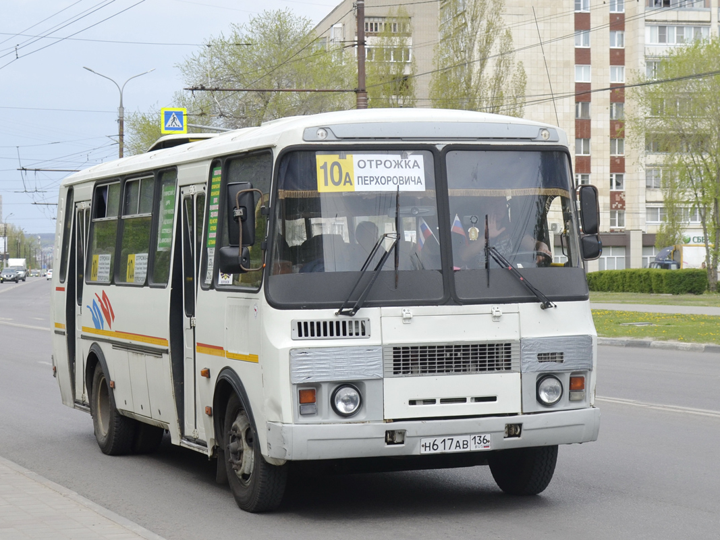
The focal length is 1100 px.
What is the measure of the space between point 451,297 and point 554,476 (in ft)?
7.61

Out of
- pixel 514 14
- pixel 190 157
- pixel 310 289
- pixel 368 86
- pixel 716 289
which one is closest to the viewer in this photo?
pixel 310 289

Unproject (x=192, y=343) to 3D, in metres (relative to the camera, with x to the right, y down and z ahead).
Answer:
(-1.28, 0.57, 8.40)

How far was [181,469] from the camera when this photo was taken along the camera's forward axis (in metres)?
9.63

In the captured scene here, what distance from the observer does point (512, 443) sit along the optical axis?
276 inches

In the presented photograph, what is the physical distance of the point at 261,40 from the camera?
197ft

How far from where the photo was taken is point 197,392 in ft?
27.3

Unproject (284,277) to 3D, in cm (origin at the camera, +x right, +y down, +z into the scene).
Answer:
(-48, 4, 694)

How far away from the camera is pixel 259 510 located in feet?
24.1

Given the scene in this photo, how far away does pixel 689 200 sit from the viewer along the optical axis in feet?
169

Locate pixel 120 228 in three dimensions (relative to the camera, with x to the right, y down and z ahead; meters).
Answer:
(-2.26, -0.39, 10.33)

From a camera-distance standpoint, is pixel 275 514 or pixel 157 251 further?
pixel 157 251

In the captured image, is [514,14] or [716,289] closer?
[716,289]

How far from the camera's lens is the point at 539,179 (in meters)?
7.49

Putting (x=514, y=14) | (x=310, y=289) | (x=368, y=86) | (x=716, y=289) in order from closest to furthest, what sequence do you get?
1. (x=310, y=289)
2. (x=716, y=289)
3. (x=368, y=86)
4. (x=514, y=14)

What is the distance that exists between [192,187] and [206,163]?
372 millimetres

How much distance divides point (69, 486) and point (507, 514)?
3703mm

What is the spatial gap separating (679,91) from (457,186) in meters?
46.2

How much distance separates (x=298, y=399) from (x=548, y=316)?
69.0 inches

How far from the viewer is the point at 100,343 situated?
1061cm

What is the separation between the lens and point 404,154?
23.7ft

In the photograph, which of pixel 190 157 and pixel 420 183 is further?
pixel 190 157

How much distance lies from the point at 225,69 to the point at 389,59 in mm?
10036
